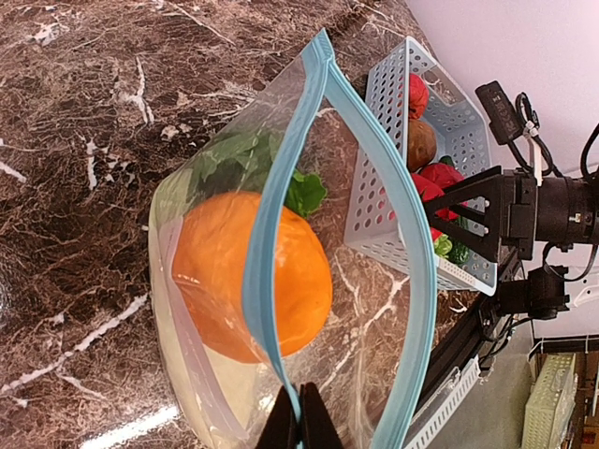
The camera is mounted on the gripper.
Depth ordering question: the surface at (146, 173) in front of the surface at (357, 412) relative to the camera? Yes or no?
yes
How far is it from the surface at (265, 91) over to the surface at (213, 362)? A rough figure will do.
about 0.25 m
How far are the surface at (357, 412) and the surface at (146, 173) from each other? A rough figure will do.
about 0.30 m
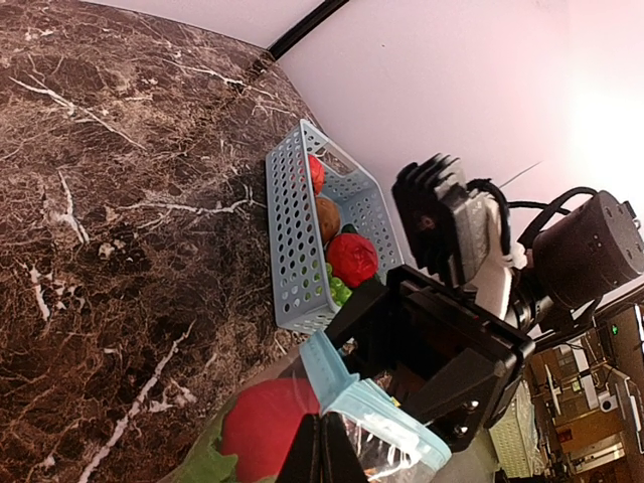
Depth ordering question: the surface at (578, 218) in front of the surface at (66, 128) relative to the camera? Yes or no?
yes
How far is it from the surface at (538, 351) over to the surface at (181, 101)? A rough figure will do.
about 0.95 m
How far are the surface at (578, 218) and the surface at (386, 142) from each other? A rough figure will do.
about 0.67 m
